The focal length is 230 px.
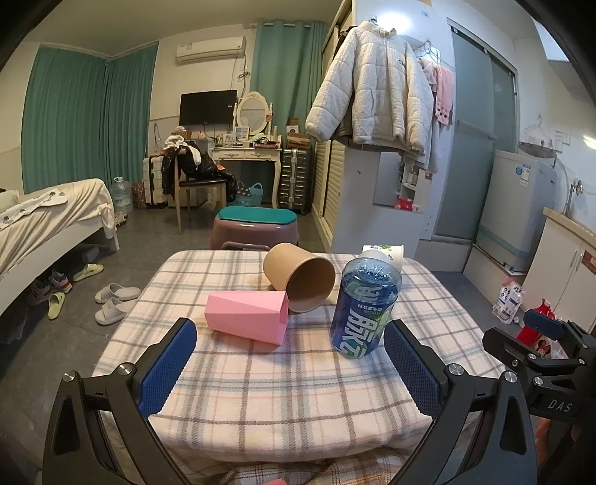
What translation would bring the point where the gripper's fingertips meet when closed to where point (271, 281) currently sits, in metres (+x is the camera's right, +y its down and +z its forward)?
(-0.028, 0.005, 0.217)

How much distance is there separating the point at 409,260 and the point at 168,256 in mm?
1514

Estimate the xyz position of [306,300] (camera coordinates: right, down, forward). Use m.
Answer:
(0.025, 0.071, 0.356)

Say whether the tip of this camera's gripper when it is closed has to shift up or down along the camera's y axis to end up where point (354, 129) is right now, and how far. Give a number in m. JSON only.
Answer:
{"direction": "up", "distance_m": 0.609}

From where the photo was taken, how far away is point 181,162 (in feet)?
5.15

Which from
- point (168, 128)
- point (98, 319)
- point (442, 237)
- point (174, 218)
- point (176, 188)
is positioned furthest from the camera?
point (168, 128)

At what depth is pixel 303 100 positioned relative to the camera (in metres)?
2.26

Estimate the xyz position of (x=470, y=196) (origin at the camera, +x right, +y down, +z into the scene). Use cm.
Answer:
(135.0, -43.8, 127.8)

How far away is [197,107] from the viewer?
222.0 cm

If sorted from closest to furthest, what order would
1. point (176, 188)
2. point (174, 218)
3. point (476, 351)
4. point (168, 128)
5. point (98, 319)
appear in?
point (476, 351), point (98, 319), point (176, 188), point (174, 218), point (168, 128)

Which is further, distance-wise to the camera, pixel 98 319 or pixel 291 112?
pixel 291 112

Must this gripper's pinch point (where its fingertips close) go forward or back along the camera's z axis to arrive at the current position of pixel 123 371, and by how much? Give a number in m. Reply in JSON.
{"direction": "back", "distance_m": 0.072}

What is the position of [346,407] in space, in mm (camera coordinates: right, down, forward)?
(59, 159, 197)

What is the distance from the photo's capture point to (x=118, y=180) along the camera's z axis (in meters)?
2.08

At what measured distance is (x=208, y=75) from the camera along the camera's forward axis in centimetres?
206.7

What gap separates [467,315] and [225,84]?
9.995ft

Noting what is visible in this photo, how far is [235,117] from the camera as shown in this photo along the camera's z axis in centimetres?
228.7

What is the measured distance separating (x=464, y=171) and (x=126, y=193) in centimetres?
338.0

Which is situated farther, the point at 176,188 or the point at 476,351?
the point at 176,188

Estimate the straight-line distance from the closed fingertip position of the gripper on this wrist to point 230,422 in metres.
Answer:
0.14

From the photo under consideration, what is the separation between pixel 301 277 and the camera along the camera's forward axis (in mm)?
394

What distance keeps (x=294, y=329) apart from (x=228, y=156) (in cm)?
229.4

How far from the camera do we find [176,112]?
226.2 centimetres

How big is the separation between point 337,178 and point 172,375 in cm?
156.9

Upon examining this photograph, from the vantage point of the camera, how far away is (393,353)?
0.10 m

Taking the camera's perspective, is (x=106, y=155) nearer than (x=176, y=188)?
No

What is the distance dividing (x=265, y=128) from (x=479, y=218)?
238.0cm
